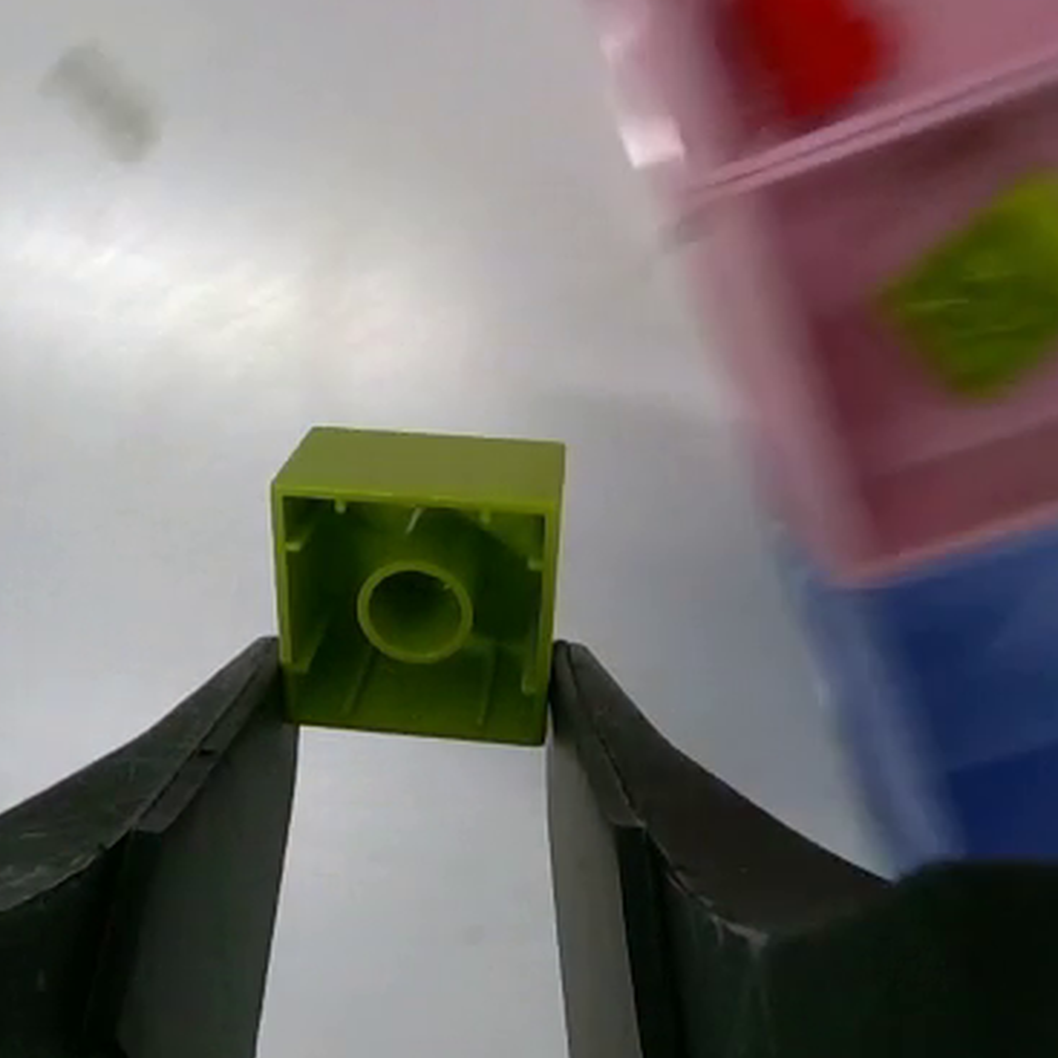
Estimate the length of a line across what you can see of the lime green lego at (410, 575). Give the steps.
Real size ≈ 3.7 cm
Edge pixels: (399, 731), (421, 435)
Size in pixels = √((421 − 399)² + (731 − 435)²) = 297 px
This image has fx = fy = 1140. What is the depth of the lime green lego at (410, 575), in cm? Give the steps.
Depth = focal length × real size ÷ size in pixels = 1140 × 3.7 ÷ 297 = 14.2 cm
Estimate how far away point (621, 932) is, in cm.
7.0
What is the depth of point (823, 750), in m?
0.28
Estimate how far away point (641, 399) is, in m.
0.27
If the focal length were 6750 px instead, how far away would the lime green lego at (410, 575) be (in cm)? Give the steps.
Depth = focal length × real size ÷ size in pixels = 6750 × 3.7 ÷ 297 = 84.1 cm
